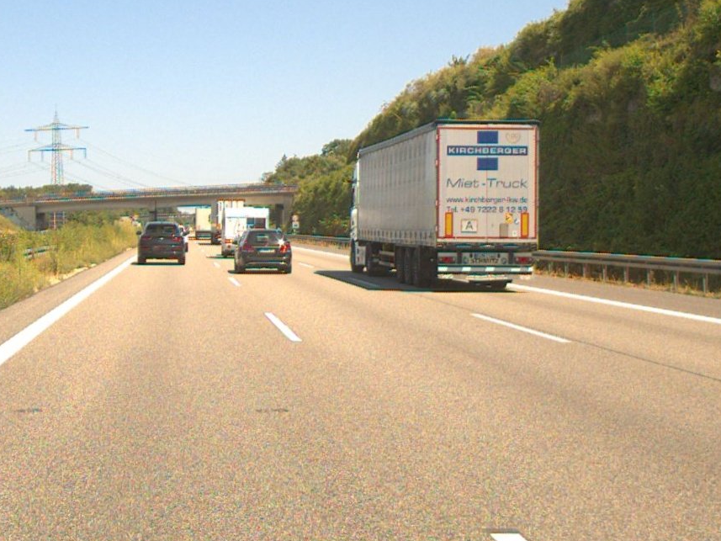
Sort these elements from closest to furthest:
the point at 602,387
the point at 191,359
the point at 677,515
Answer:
the point at 677,515
the point at 602,387
the point at 191,359

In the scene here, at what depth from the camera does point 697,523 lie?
24.4 feet

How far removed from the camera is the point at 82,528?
692 centimetres

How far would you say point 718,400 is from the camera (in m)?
12.8

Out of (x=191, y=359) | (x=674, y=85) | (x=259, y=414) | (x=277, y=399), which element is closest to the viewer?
(x=259, y=414)

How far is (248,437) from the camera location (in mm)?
10019

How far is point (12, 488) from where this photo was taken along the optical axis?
7909mm

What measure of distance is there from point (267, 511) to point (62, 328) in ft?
44.1

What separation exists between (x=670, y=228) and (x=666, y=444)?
113 feet

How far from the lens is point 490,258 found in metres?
33.0

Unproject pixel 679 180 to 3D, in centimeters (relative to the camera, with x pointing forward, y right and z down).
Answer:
(4527, 1022, -279)

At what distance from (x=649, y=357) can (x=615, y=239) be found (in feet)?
99.5

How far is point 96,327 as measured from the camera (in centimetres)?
2058

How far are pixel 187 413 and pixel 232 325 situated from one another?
10.4 m

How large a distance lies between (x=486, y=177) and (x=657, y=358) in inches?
641

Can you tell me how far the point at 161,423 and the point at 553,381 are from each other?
4.97 meters

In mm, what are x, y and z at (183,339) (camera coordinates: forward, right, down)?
(18790, -2458, 914)

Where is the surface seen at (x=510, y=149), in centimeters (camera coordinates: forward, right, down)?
(3290, 353, -276)

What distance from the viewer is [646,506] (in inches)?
307

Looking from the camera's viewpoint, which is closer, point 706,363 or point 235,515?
point 235,515

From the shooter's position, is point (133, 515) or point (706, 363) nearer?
point (133, 515)

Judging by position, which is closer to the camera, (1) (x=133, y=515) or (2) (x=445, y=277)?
(1) (x=133, y=515)

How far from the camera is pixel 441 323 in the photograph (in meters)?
22.4
